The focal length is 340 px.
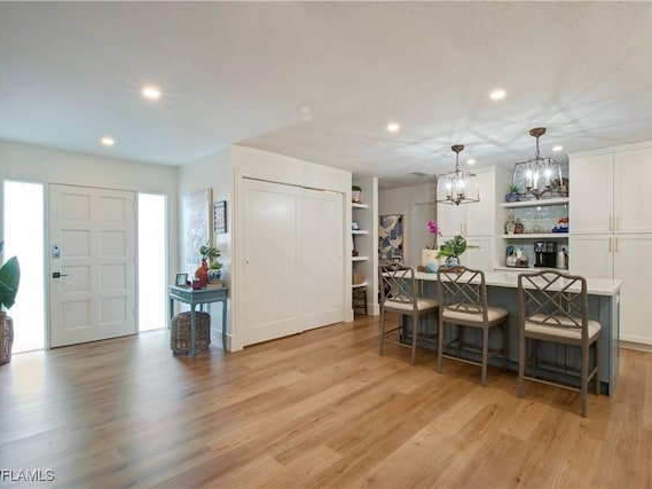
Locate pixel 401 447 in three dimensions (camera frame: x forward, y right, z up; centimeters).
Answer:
(212, 47, -126)

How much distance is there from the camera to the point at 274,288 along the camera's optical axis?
4.56 metres

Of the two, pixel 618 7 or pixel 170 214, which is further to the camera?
pixel 170 214

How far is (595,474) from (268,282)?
3556mm

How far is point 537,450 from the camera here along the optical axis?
2.04 meters

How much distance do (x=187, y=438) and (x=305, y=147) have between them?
10.4ft

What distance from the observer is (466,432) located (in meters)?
2.26

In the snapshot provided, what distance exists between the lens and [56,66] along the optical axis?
235cm

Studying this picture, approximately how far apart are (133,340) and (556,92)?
5.40 metres

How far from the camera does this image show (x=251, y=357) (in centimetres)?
386

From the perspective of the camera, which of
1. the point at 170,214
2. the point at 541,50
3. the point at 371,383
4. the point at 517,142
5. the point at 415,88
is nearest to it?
the point at 541,50

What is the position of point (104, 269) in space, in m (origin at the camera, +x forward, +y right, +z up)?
(4.78, -2.97, -0.34)

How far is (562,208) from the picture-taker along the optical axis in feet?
16.3

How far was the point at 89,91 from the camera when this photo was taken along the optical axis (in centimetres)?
271

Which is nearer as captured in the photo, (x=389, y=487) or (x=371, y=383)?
(x=389, y=487)

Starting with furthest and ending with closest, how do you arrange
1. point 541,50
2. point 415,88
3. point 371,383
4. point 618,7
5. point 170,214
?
point 170,214 → point 371,383 → point 415,88 → point 541,50 → point 618,7

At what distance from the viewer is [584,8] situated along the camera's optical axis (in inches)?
65.3

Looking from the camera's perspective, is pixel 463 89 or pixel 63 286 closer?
pixel 463 89

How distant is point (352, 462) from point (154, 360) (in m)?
2.77

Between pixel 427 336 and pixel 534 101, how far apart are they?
8.48 feet

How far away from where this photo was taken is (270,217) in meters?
4.52

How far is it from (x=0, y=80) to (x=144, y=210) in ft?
8.91

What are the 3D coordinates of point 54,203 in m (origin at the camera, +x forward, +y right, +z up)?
(4.40, -3.34, 0.51)
